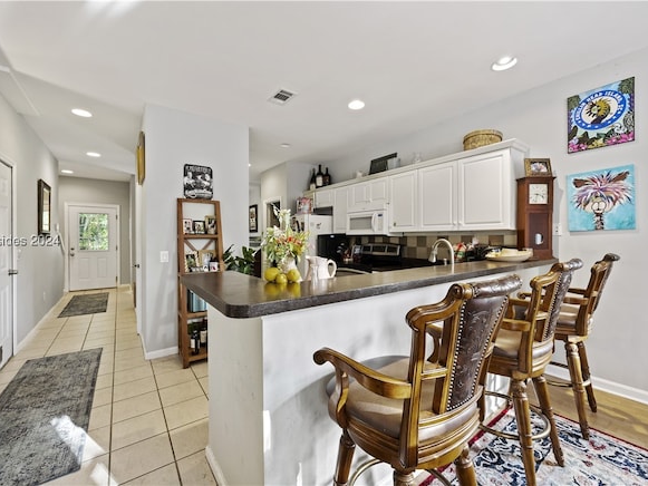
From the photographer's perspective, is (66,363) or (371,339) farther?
(66,363)

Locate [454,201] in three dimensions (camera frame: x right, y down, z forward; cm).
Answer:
(137, -44, 310)

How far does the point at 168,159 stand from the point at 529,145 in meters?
3.66

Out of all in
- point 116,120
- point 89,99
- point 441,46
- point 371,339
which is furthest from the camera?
point 116,120

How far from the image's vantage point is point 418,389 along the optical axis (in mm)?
868

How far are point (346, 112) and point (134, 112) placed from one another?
2305 millimetres

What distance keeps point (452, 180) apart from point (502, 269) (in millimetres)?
1365

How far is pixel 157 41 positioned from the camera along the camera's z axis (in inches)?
83.7

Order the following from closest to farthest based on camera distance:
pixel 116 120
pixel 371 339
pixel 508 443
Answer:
1. pixel 371 339
2. pixel 508 443
3. pixel 116 120

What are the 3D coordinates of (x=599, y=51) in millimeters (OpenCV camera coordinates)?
(2131, -1478, 2276)

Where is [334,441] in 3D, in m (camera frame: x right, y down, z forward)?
(0.05, 0.87, 1.31)

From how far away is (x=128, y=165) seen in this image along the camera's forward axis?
564cm

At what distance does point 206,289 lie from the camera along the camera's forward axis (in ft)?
4.09

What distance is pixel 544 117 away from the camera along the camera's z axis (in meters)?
2.76

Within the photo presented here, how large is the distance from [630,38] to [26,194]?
6.19m

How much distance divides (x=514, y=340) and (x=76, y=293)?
8.40 m

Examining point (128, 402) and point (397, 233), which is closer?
point (128, 402)

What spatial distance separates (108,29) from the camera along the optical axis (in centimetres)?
201

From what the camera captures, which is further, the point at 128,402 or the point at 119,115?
the point at 119,115

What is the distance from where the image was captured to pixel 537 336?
150 cm

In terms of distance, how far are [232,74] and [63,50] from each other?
1.18m

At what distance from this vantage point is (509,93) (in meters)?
2.90

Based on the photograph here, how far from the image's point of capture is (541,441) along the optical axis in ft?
6.06
